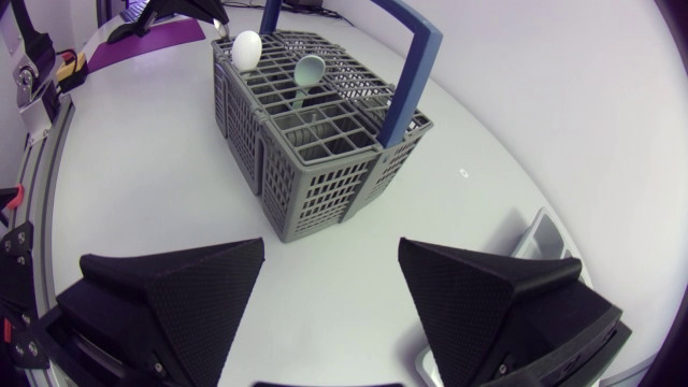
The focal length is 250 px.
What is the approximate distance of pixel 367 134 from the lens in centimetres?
17.1

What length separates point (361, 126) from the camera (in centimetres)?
17.4

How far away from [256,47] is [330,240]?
19.9cm

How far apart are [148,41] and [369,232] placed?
0.701 meters

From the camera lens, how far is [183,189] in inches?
9.20

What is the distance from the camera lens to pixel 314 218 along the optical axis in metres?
0.213

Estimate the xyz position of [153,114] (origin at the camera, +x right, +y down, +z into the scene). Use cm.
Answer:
(-27.4, -10.1, 28.6)

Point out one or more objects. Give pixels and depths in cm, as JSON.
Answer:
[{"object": "white spoon", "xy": [247, 49], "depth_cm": 17.9}, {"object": "pale green spoon", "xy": [310, 71], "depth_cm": 18.8}]

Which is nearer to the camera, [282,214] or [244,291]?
[244,291]

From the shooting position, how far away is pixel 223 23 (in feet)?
0.676

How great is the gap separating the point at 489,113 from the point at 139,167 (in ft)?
2.434

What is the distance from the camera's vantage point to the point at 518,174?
462 millimetres

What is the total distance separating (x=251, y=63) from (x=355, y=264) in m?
0.216

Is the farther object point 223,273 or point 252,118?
point 252,118

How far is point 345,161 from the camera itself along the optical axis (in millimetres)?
155

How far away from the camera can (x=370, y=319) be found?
8.04 inches

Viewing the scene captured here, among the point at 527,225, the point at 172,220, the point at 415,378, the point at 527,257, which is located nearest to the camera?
the point at 415,378

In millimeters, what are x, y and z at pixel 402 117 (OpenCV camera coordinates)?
(45, -42, 153)
